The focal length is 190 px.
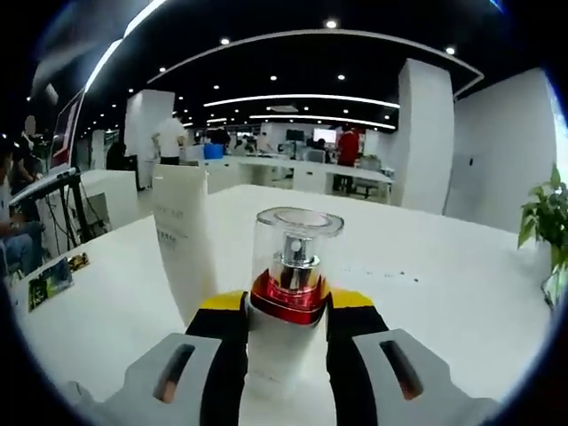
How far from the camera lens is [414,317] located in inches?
7.43

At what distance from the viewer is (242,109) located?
4.931 m

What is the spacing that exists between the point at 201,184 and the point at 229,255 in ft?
0.909

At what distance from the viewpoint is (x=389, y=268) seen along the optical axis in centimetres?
31.5

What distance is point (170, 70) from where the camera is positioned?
2455mm

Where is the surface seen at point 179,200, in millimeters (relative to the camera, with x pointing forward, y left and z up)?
(90, 57, 5)

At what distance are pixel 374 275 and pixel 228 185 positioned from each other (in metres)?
2.556

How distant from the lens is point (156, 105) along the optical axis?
3.229 metres

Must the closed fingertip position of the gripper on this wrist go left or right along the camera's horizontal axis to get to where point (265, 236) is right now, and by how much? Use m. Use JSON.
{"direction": "left", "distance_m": 0.021}

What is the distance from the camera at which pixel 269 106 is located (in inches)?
190.94

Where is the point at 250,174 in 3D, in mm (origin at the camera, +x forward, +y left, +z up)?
(2825, 539, 543)

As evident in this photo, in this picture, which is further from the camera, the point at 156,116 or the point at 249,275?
the point at 156,116

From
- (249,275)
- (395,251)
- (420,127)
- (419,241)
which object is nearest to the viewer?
(249,275)

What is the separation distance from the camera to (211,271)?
0.104 metres

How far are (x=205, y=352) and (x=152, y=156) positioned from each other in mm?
4876

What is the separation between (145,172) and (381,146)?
664.8 centimetres

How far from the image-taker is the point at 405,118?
1.979 meters

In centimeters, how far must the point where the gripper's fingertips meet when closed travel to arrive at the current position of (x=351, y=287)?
18.1

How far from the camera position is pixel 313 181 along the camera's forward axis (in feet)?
7.043

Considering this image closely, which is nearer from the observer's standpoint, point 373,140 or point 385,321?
point 385,321

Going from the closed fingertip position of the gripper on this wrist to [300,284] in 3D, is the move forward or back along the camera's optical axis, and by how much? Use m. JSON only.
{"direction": "back", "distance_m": 0.047}

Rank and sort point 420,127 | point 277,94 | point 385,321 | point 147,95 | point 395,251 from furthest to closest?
point 277,94, point 147,95, point 420,127, point 395,251, point 385,321

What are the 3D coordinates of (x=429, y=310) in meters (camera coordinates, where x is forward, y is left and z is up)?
(0.195, -0.222, -0.156)

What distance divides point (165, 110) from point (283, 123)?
334.6 cm

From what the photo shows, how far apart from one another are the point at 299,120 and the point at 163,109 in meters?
3.779

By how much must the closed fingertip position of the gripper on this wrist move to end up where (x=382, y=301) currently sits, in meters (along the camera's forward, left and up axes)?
(0.104, -0.134, -0.083)

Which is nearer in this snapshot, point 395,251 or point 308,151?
point 395,251
